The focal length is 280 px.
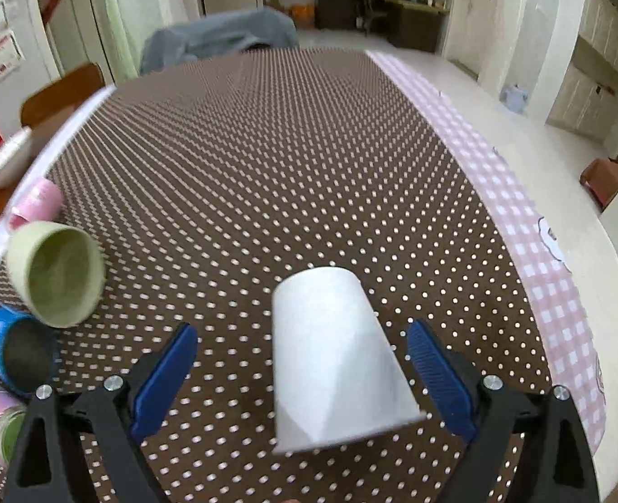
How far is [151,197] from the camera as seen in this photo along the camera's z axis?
240 mm

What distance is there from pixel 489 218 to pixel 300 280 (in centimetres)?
20.4

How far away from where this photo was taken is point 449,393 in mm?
74

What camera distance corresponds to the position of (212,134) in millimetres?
299

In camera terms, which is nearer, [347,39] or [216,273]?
[216,273]

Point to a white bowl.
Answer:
(5, 158)

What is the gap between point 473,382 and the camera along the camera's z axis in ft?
0.23

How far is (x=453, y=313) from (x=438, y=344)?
0.344 ft

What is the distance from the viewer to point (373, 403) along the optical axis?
0.10 m

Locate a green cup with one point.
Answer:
(57,273)

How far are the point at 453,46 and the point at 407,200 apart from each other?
3944mm

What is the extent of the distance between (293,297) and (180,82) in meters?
0.50

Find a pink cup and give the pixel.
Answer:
(37, 203)

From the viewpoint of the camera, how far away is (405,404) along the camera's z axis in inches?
3.99

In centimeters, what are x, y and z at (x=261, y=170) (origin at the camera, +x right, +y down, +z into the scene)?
(-4.6, -7.8, 25.8)

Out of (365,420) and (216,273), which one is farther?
(216,273)

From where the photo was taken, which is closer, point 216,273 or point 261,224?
point 216,273

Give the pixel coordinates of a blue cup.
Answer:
(12, 346)

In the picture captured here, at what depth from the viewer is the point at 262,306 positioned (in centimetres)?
18.3

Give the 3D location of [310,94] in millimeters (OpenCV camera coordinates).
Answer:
(3, -226, 356)

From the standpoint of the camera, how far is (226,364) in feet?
0.53

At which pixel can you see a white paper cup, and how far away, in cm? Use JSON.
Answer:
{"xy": [326, 353], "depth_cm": 11.3}
